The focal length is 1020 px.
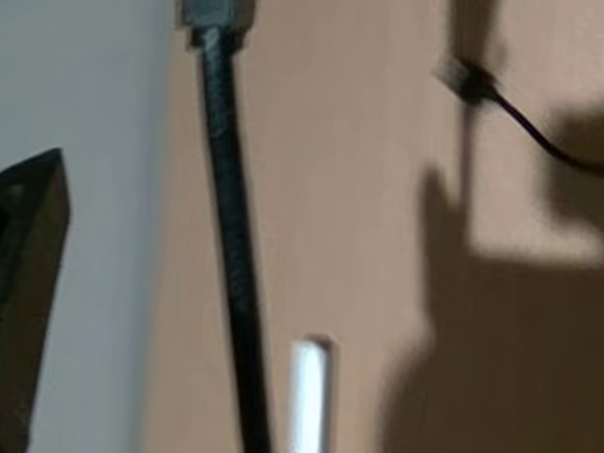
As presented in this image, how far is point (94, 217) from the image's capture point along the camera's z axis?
56.0cm

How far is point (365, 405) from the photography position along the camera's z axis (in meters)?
0.48

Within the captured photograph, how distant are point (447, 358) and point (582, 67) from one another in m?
0.14

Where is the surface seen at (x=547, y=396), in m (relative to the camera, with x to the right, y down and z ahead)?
(0.102, 0.072, 0.426)

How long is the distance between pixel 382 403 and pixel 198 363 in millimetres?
125

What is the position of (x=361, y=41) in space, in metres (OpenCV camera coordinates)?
(0.029, -0.093, 0.507)

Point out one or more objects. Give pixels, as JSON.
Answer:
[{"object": "ethernet cable", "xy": [234, 282]}]

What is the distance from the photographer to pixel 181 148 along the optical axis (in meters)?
0.59

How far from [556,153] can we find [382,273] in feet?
0.37

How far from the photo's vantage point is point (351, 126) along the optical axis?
50.6 cm

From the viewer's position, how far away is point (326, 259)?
50.7cm

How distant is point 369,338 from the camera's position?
48.6cm

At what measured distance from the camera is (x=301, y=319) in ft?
1.68

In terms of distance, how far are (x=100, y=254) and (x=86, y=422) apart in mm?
93

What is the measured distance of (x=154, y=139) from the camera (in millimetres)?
595
